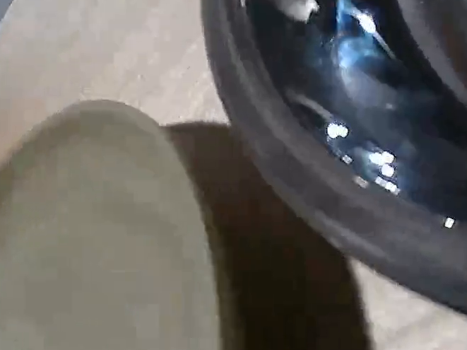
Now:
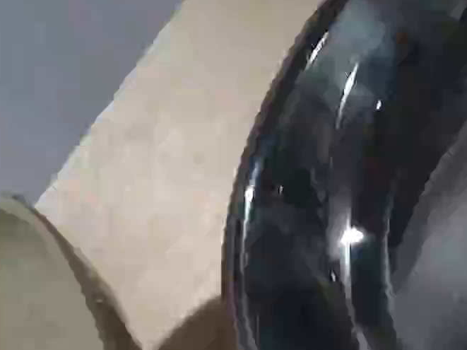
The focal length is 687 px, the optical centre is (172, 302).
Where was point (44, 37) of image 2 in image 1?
out of view
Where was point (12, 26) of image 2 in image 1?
out of view
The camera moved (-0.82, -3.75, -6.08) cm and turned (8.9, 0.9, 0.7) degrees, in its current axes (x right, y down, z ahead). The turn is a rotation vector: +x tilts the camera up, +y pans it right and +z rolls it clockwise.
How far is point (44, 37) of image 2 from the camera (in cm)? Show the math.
In image 1: out of view, so can't triangulate
Depth by eye ≈ 149.1 cm
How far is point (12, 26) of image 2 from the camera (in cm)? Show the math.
In image 1: out of view, so can't triangulate
Depth by eye ≈ 146.3 cm
